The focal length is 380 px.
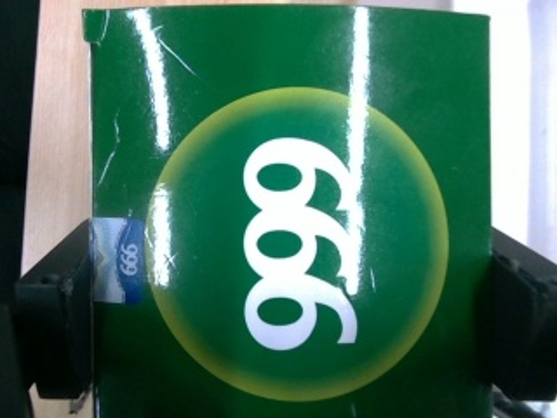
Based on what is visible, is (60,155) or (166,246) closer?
(166,246)

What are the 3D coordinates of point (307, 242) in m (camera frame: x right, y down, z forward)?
(0.005, 0.006, 0.071)

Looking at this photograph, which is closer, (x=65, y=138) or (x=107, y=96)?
(x=107, y=96)

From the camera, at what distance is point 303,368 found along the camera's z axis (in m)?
0.072

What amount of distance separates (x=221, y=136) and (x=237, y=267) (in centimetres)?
2.4

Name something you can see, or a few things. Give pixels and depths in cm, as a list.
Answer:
- green box (289,216): 7.1 cm

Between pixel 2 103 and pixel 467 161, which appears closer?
pixel 467 161

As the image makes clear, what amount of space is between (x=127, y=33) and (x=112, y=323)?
0.054m

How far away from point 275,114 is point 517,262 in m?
0.053

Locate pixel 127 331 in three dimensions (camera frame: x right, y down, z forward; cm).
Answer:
(-2.9, 2.4, 7.0)

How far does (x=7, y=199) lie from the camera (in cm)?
34.4

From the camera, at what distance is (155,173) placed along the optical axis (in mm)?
69

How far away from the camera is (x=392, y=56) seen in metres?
0.072

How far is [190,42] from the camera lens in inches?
2.67

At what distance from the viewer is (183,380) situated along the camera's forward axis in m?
0.071

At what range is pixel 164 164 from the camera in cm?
6.9

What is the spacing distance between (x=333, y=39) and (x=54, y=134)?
221 mm

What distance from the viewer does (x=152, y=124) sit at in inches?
2.70
